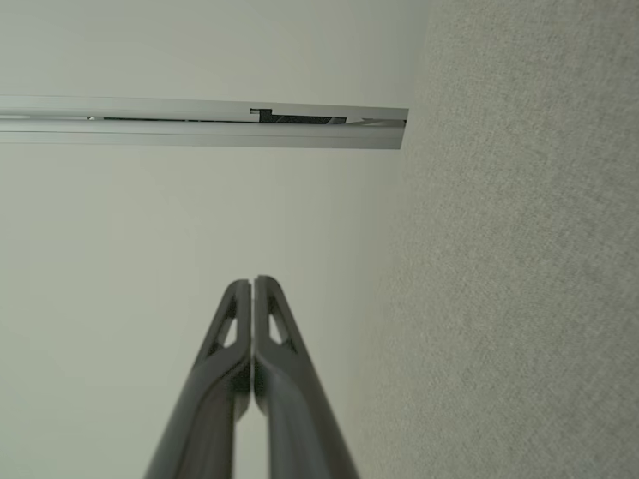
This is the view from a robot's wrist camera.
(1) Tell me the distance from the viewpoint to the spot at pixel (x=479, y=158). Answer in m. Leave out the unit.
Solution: 0.261
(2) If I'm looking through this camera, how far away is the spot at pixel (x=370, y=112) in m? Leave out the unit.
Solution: 0.605
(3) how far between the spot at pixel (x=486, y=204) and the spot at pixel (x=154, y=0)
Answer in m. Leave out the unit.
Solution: 0.467
